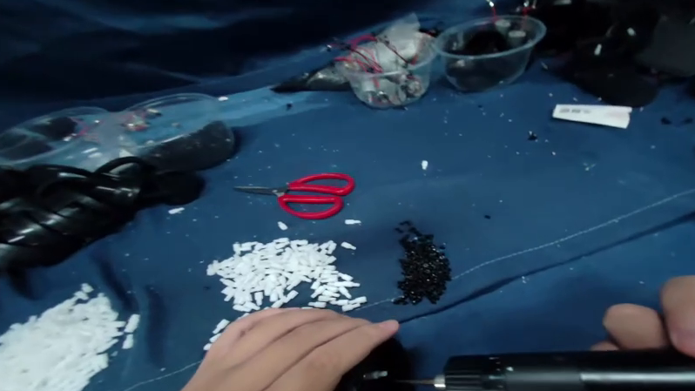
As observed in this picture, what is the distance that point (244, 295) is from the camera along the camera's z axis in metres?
0.238

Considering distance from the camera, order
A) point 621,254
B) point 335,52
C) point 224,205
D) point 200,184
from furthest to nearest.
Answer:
point 335,52 > point 200,184 > point 224,205 > point 621,254

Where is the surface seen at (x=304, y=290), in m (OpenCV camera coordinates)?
(-0.037, 0.106, 0.227)

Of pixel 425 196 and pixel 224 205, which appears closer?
pixel 425 196

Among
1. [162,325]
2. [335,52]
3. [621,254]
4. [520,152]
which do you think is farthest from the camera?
[335,52]

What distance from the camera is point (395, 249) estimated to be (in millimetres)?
237

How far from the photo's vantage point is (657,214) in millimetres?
187

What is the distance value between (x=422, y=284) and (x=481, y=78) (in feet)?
1.282

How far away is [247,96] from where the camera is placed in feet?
1.795

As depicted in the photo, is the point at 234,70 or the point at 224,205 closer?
the point at 224,205

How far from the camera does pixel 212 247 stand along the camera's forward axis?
11.54 inches

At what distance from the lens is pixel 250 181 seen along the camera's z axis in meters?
0.364

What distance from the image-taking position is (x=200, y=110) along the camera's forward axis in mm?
540

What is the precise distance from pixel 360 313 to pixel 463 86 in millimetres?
427

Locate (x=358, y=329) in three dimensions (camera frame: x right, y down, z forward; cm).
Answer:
(0.5, 9.9, 13.9)

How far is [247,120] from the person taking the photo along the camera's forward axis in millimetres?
486

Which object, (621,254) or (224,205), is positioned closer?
(621,254)

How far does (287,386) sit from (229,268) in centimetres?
17.1

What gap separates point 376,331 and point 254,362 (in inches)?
2.58

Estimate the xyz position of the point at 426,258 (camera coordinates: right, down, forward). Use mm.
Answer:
(67, 70, 217)

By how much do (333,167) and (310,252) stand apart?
0.484ft

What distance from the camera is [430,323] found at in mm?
175

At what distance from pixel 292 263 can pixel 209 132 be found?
27.9 centimetres
